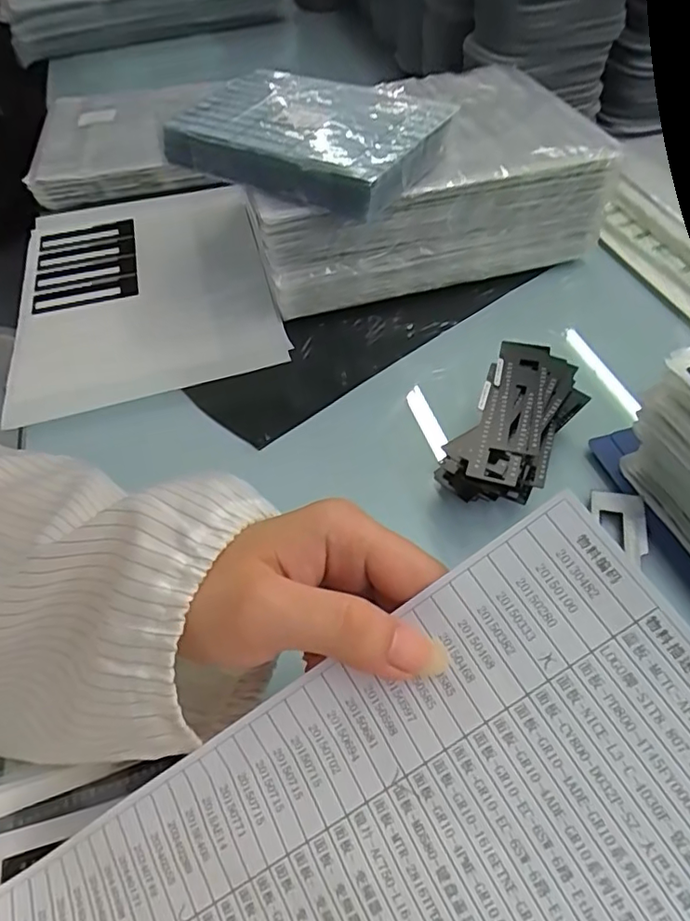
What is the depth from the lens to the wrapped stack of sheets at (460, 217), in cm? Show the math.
Opposite edges: (253, 222), (620, 145)
Real size across the line of sight ≈ 31.1 cm
Apparent size = √((620 − 253)² + (222 − 145)²) = 375 px
Focal length ≈ 570 px
Distance = focal length × real size / apparent size = 570 × 31.1 / 375 = 47.3 cm
